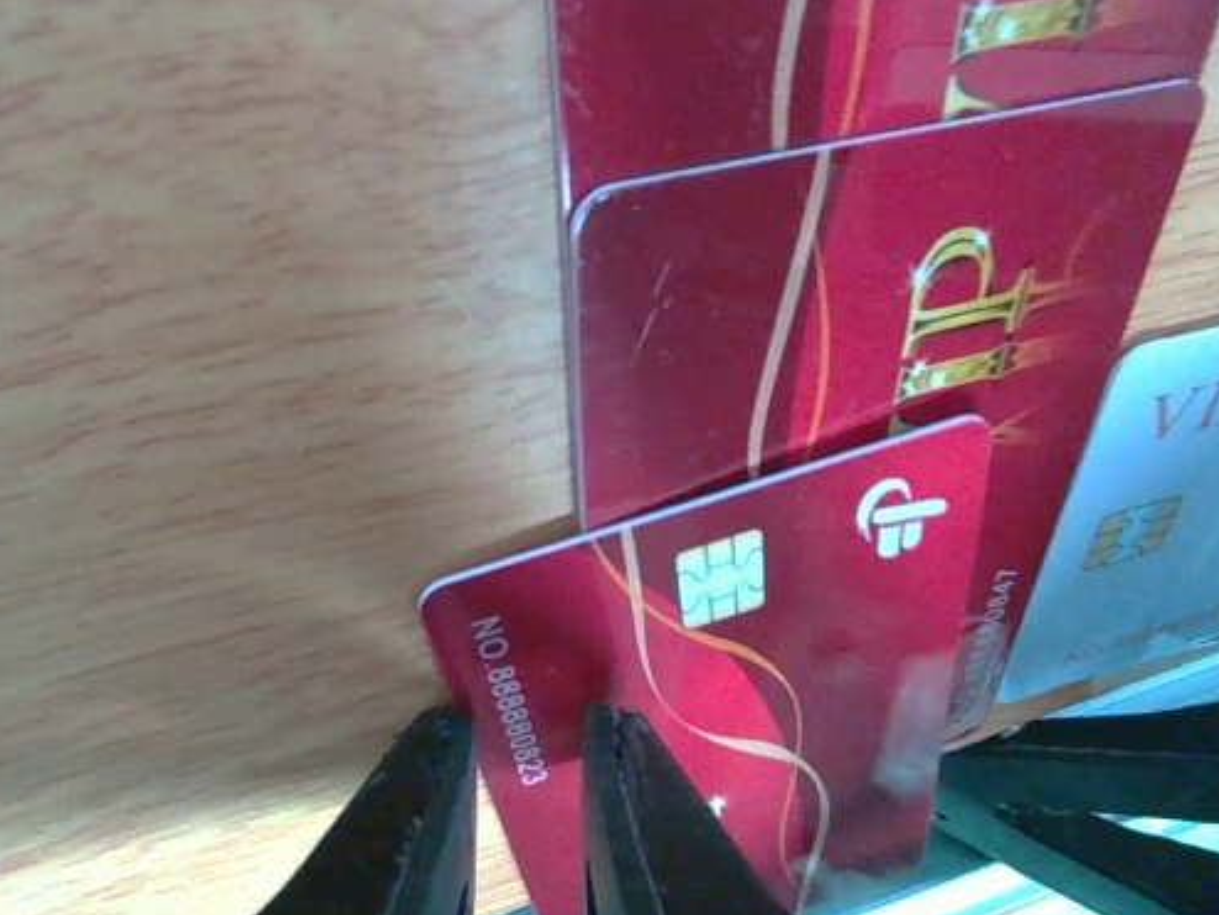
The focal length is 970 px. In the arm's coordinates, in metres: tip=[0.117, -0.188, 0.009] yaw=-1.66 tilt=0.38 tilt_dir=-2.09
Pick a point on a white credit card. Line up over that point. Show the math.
White credit card: pixel (1185, 543)
Where the gripper would land: (523, 745)
Error right in the picture ≈ 0.084 m
Error up in the picture ≈ 0.003 m
Picture right, in the arm's axes = (cos(yaw), sin(yaw)) = (cos(-1.66), sin(-1.66)) = (-0.089, -0.996)
Picture up, in the arm's axes = (-sin(yaw), cos(yaw)) = (0.996, -0.089)
Move = error right × picture right + error up × picture up = 0.084 × (-0.089, -0.996) + 0.003 × (0.996, -0.089) = (-0.004, -0.084) m
Target = tip + move = (0.117, -0.188) + (-0.004, -0.084) = (0.113, -0.272) m
Distance to move = √((-0.004)² + (-0.084)²) = 0.084 m
Lined up before the move (within 0.02 m)? 0.084 ≥ 0.02, so no
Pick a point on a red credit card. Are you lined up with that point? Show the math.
Red credit card: pixel (818, 302)
Where the gripper would land: (523, 745)
Error right in the picture ≈ 0.025 m
Error up in the picture ≈ 0.045 m
Picture right, in the arm's axes = (cos(yaw), sin(yaw)) = (cos(-1.66), sin(-1.66)) = (-0.089, -0.996)
Picture up, in the arm's axes = (-sin(yaw), cos(yaw)) = (0.996, -0.089)
Move = error right × picture right + error up × picture up = 0.025 × (-0.089, -0.996) + 0.045 × (0.996, -0.089) = (0.043, -0.029) m
Target = tip + move = (0.117, -0.188) + (0.043, -0.029) = (0.160, -0.217) m
Distance to move = √(0.043² + (-0.029)²) = 0.052 m
Lined up (within 0.02 m)? 0.052 ≥ 0.02, so no
